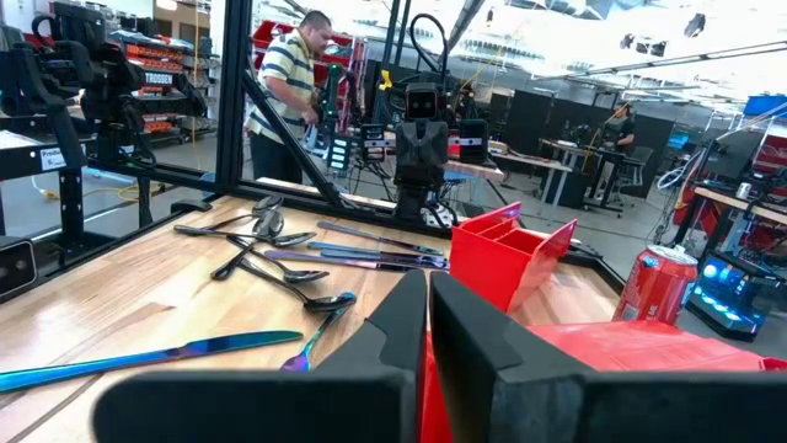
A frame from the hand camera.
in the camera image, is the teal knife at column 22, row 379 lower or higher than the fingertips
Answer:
lower
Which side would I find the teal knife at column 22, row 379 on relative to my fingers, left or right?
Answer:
left
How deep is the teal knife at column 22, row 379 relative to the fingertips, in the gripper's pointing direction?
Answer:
0.131 meters
